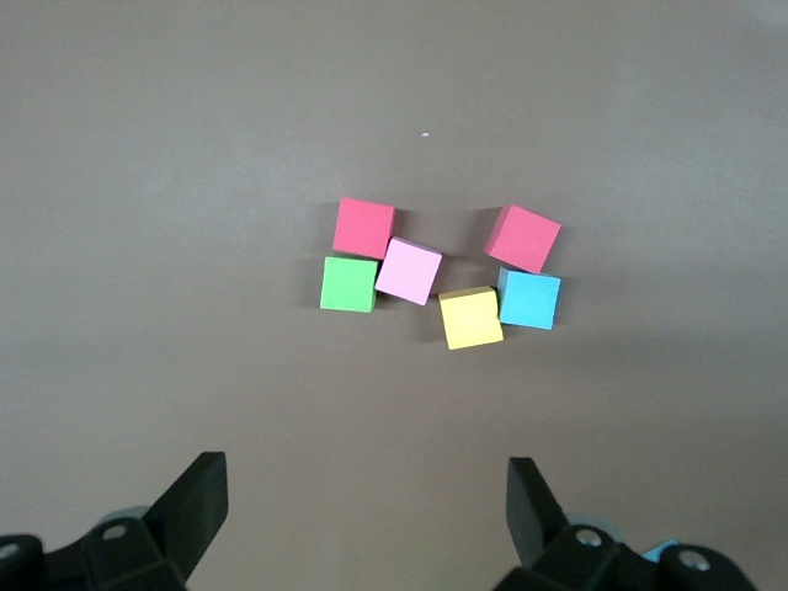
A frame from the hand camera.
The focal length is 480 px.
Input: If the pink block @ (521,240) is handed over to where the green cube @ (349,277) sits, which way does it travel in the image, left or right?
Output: left
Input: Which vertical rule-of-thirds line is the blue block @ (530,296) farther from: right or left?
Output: left
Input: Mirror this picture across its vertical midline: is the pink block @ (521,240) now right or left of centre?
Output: left
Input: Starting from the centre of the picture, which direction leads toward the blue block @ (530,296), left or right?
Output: right
